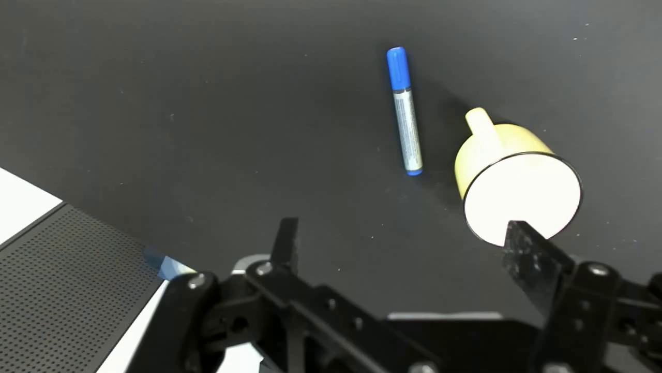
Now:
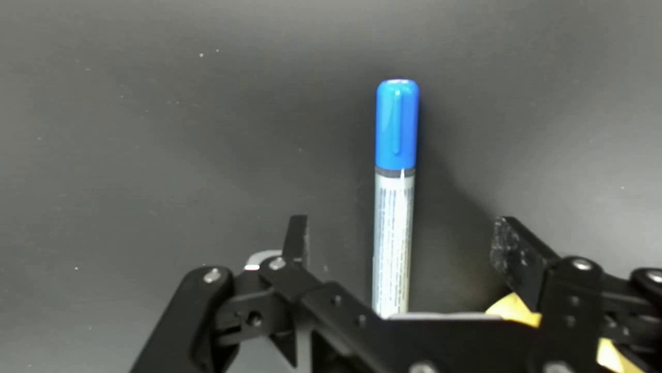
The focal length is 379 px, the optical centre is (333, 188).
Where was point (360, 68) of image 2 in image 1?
[377, 44]
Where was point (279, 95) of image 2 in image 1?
[341, 65]
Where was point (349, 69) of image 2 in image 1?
[372, 46]
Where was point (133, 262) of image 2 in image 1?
[282, 163]
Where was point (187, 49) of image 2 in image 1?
[298, 52]
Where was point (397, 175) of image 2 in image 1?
[402, 91]
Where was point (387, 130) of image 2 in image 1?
[393, 71]
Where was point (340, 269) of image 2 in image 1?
[384, 148]
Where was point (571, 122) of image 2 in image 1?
[483, 49]
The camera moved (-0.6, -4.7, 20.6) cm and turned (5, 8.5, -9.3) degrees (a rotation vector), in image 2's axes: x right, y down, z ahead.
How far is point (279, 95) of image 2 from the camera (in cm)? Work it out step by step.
In image 1: (341, 65)
Lens distortion: small
With the camera's turn undone = (341, 65) rotated by (-5, -8.5, 9.3) degrees = (302, 98)
Parallax in x = 302 − 279 = 23 px
Pixels from centre = 302 − 333 = -31 px
Depth = (focal length × move right − pixels from centre × move ahead) ÷ parallax = (379 × (-0.6) − (-31) × 20.6) ÷ 23 = (-227.4 − (-638.6)) ÷ 23 = 411.2 ÷ 23 = 17.9 cm
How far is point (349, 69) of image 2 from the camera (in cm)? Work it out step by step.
In image 1: (372, 46)
Lens distortion: small
With the camera's turn undone = (372, 46) rotated by (-5, -8.5, 9.3) degrees = (335, 87)
Parallax in y = 87 − 69 = 18 px
Pixels from centre = 87 − 188 = -101 px
Depth = (focal length × move down − pixels from centre × move ahead) ÷ parallax = (379 × (-4.7) − (-101) × 20.6) ÷ 18 = (-1781.3 − (-2080.6)) ÷ 18 = 299.3 ÷ 18 = 16.6 cm
